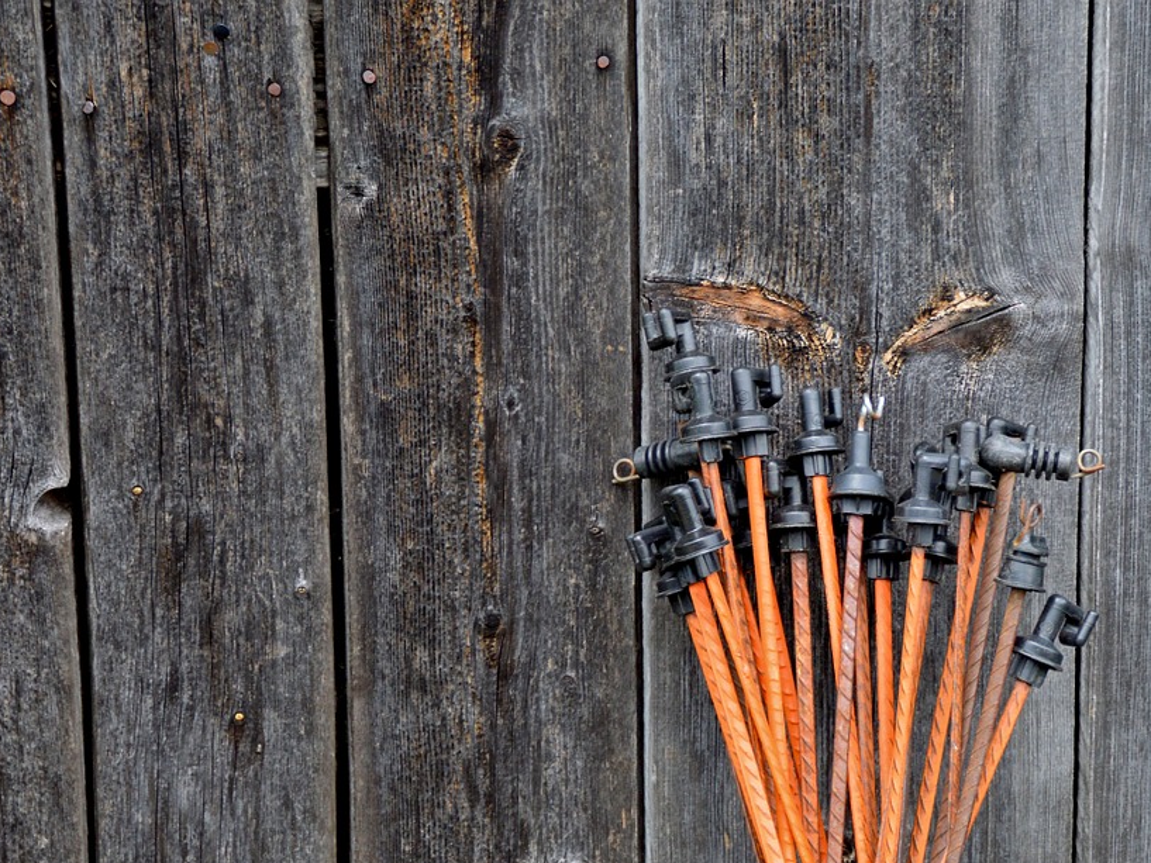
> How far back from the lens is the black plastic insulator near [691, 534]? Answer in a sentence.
The black plastic insulator near [691, 534] is at a depth of 33.2 in.
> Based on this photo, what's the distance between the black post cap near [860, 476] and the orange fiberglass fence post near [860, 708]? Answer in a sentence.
As the crow flies, the black post cap near [860, 476] to the orange fiberglass fence post near [860, 708] is 5.2 in.
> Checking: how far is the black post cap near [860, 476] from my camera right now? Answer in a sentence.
In this image, the depth of the black post cap near [860, 476] is roughly 32.8 in.
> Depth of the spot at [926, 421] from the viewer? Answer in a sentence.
Looking through the camera, the spot at [926, 421] is about 37.0 in away.
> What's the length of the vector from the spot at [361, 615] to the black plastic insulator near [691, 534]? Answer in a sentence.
The straight-line distance between the spot at [361, 615] and the black plastic insulator near [691, 534] is 9.1 in.
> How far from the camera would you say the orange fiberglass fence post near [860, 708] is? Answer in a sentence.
From the viewpoint of this photo, the orange fiberglass fence post near [860, 708] is 34.5 in away.
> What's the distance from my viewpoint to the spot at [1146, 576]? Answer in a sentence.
The camera sees the spot at [1146, 576] at a depth of 37.5 in.
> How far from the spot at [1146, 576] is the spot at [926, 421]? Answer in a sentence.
A straight line from the spot at [926, 421] to the spot at [1146, 576] would be 6.4 in long.
